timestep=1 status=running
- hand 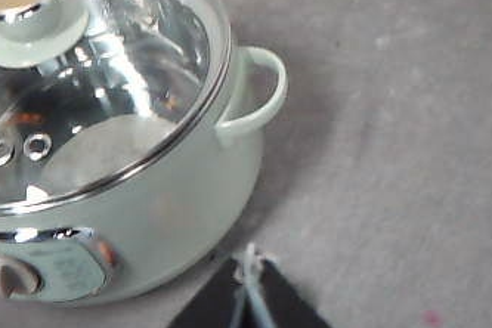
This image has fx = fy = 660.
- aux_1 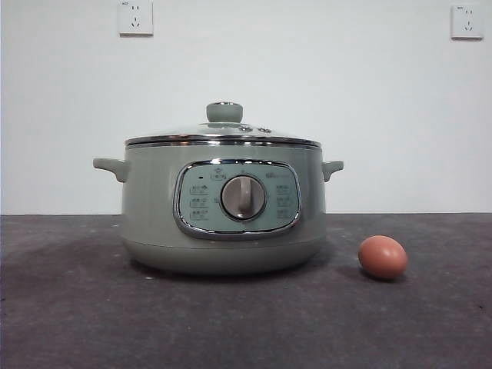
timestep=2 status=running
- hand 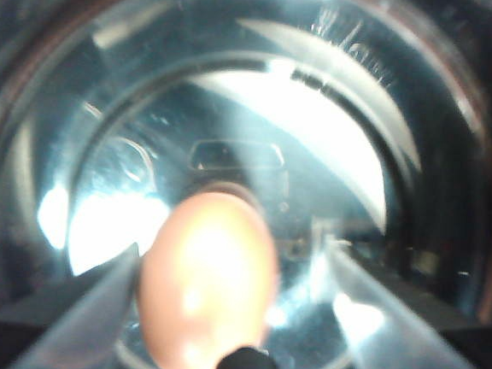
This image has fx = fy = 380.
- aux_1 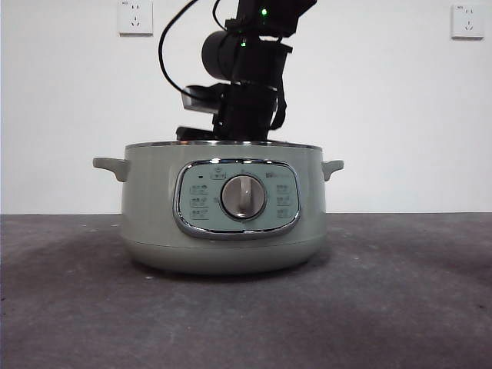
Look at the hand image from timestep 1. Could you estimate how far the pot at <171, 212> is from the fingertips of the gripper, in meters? 0.278 metres
